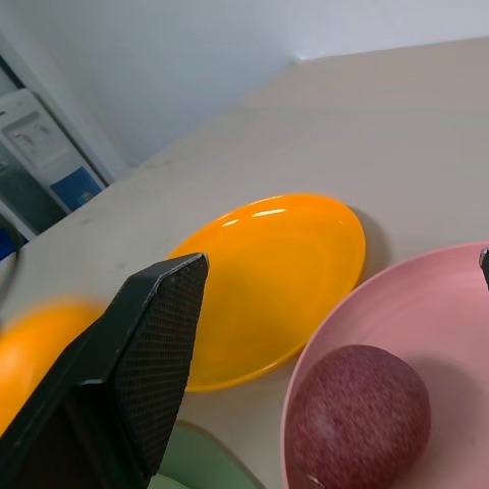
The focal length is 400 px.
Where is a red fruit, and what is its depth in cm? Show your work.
Location: (358, 433)
Edges: (289, 417), (429, 417)
Apparent size = 429 − 289 = 140 px
Physical size ≈ 6.1 cm
Distance from the camera = focal length × physical size / apparent size = 400 × 6.1 / 140 = 17.4 cm
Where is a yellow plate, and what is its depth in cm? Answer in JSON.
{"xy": [285, 255], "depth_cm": 33.8}
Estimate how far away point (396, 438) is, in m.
0.157
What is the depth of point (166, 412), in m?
0.074
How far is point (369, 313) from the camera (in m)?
0.241
